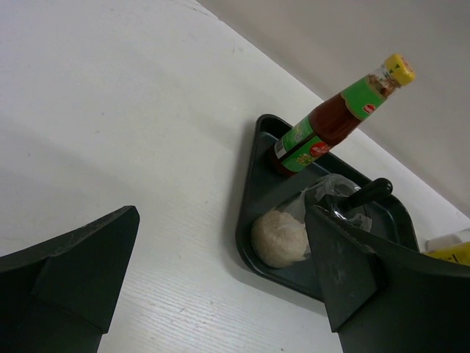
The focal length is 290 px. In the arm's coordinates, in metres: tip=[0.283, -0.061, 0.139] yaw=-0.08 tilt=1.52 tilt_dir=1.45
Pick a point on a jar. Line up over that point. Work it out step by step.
Jar: pixel (281, 237)
Spot straight below the gripper: (138, 276)
Gap right in the picture ≈ 0.123 m
Gap up in the picture ≈ 0.049 m
Picture right, in the arm's axes = (cos(yaw), sin(yaw)) = (cos(-0.08), sin(-0.08)) = (0.997, -0.080)
Picture up, in the arm's axes = (-sin(yaw), cos(yaw)) = (0.080, 0.997)
Move = gap right × picture right + gap up × picture up = 0.123 × (0.997, -0.080) + 0.049 × (0.080, 0.997) = (0.127, 0.039) m
Target = tip + move = (0.283, -0.061) + (0.127, 0.039) = (0.410, -0.022) m
Distance to move = √(0.127² + 0.039²) = 0.133 m
Lined up to begin with (within 0.02 m)? 0.133 ≥ 0.02, so no
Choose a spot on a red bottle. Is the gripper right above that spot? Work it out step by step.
Red bottle: pixel (323, 125)
Spot straight below the gripper: (138, 276)
Gap right in the picture ≈ 0.152 m
Gap up in the picture ≈ 0.172 m
Picture right, in the arm's axes = (cos(yaw), sin(yaw)) = (cos(-0.08), sin(-0.08)) = (0.997, -0.080)
Picture up, in the arm's axes = (-sin(yaw), cos(yaw)) = (0.080, 0.997)
Move = gap right × picture right + gap up × picture up = 0.152 × (0.997, -0.080) + 0.172 × (0.080, 0.997) = (0.165, 0.159) m
Target = tip + move = (0.283, -0.061) + (0.165, 0.159) = (0.448, 0.098) m
Distance to move = √(0.165² + 0.159²) = 0.229 m
Lined up (within 0.02 m)? 0.229 ≥ 0.02, so no
